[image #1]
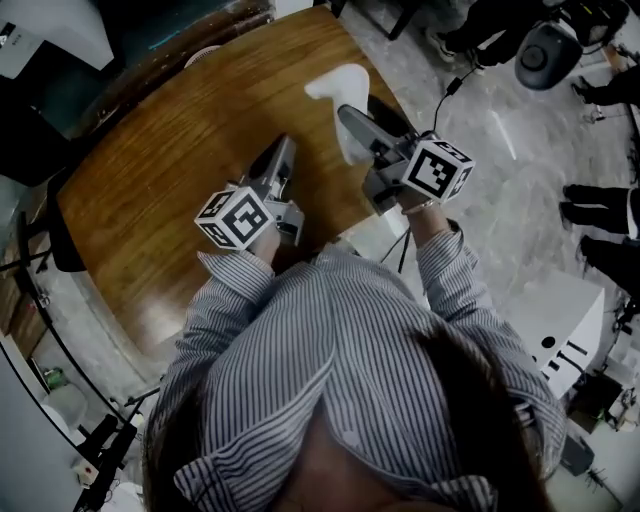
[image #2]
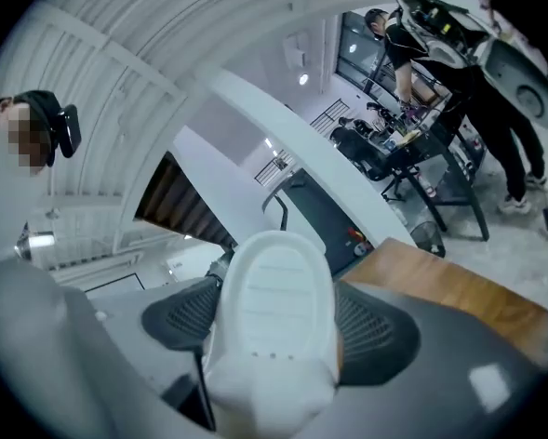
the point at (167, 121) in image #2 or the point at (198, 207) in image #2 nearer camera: point at (167, 121) in image #2
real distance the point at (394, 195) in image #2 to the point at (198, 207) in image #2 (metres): 3.2
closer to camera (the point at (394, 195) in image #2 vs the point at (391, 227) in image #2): point at (391, 227) in image #2
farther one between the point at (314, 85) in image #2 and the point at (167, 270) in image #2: point at (314, 85) in image #2
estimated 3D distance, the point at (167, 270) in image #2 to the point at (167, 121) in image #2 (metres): 3.4
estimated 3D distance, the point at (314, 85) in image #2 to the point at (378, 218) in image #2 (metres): 7.7
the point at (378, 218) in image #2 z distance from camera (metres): 0.8
